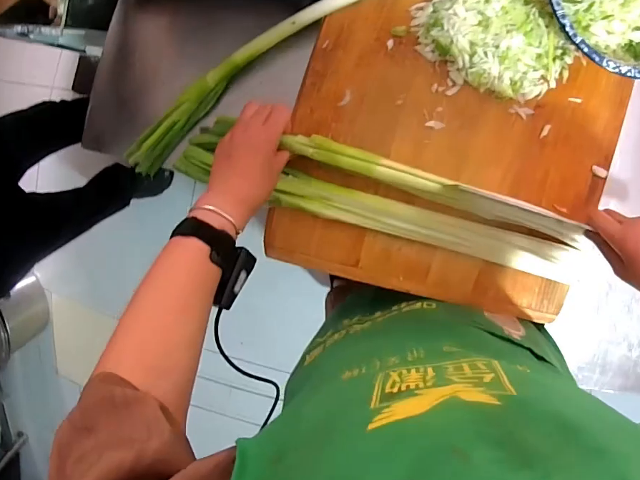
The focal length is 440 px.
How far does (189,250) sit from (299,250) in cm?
20.8

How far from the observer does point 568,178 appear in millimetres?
516

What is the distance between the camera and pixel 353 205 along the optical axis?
550 millimetres

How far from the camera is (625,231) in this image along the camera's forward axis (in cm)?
38.1

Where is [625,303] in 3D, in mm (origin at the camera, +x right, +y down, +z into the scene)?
(472, 99, 562)

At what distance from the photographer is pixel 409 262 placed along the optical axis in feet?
1.88

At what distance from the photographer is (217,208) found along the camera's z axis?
44.2cm

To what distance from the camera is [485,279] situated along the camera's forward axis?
556mm

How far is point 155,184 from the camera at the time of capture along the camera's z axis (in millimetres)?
1364

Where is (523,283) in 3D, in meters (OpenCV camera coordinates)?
(0.275, 0.059, 0.551)

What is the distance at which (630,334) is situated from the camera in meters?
0.57

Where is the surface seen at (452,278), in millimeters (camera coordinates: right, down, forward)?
(176, 52, 566)

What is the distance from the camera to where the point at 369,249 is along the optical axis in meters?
0.58
